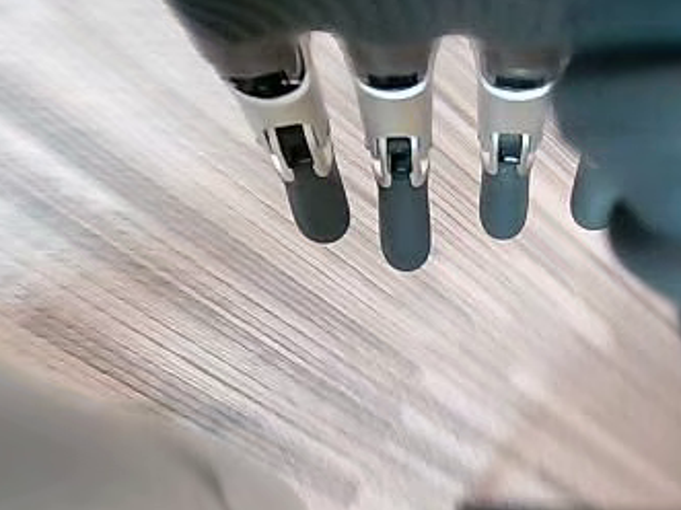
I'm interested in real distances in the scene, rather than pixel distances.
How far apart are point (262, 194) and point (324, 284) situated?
0.323 feet

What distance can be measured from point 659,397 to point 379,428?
39.6 cm

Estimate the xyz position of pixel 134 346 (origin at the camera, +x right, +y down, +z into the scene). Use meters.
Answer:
(-0.161, 0.075, 0.527)

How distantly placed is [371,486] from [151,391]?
0.209 meters

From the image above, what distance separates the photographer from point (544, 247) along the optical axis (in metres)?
0.717

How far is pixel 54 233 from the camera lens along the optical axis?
52.8cm

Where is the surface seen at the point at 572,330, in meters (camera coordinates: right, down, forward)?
(0.275, 0.087, 0.700)

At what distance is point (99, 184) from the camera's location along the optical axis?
0.551 m

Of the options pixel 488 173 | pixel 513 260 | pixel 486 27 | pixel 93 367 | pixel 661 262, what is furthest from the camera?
pixel 513 260

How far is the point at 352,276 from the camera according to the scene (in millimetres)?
613

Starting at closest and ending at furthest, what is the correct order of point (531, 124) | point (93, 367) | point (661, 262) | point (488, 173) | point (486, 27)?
point (661, 262), point (486, 27), point (531, 124), point (488, 173), point (93, 367)

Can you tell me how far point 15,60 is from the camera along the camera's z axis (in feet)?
1.806

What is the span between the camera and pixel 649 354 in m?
0.739

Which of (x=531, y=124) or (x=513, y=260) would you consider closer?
(x=531, y=124)

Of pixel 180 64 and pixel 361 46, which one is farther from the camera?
pixel 180 64

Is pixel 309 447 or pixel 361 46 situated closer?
pixel 361 46

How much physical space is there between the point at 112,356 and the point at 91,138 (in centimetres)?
17.6

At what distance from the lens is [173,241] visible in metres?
0.560

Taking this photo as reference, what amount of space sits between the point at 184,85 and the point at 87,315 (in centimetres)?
21.8

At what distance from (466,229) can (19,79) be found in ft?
1.355

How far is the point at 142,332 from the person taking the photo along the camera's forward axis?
0.531 meters

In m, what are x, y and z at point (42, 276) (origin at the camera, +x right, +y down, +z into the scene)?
(-0.220, 0.020, 0.516)

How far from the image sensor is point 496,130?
0.137 m
